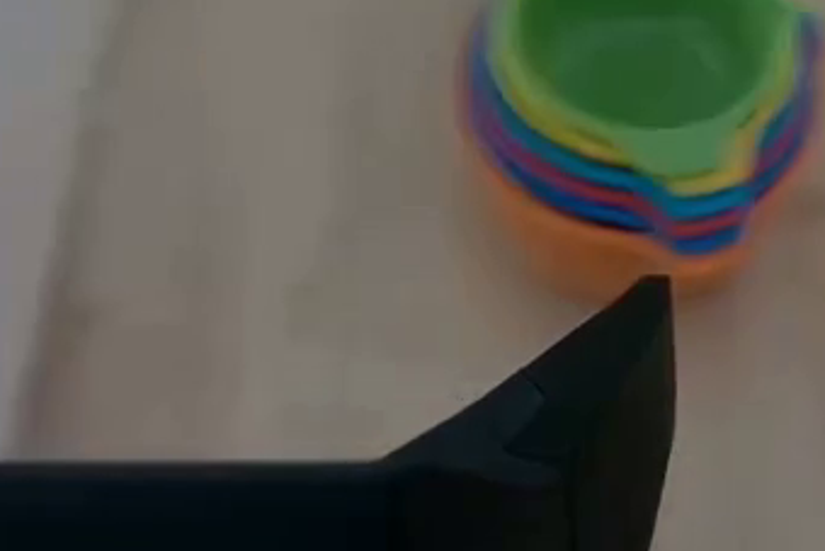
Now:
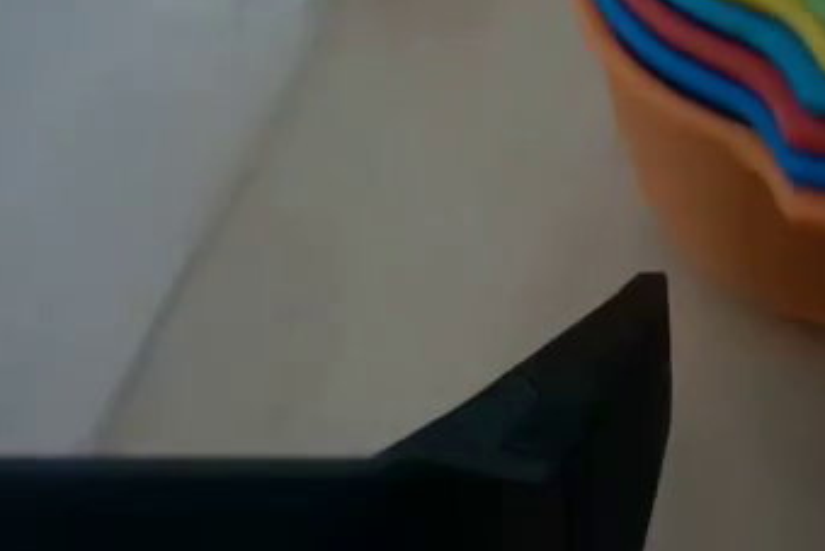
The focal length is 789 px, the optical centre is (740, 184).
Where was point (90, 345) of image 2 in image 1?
[48, 119]
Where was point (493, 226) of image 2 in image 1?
[315, 34]
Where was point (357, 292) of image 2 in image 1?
[232, 76]
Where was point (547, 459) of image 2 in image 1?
on the gripper
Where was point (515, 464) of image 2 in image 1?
on the gripper
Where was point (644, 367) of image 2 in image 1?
on the gripper
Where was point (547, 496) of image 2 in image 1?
on the gripper
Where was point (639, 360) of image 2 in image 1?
on the gripper
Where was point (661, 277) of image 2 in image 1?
on the gripper
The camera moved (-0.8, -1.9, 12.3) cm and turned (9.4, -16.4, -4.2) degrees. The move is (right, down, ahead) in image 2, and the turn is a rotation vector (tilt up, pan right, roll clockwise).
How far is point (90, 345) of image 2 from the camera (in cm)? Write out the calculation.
Match in image 1: (48, 119)
Lens distortion: too large to triangulate
Estimated depth ≈ 13.5 cm
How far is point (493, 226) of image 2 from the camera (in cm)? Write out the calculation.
Match in image 1: (315, 34)
Lens distortion: small
With the camera's turn undone = (315, 34) rotated by (-9.4, 16.4, 4.2) degrees = (585, 155)
Shift in x = 585 − 493 = 92 px
Pixels from centre = 585 − 740 = -155 px
Depth = (focal length × move right − pixels from centre × move ahead) ÷ shift = (789 × (-0.8) − (-155) × 12.3) ÷ 92 = (-631.2 − (-1906.5)) ÷ 92 = 1275.3 ÷ 92 = 13.9 cm
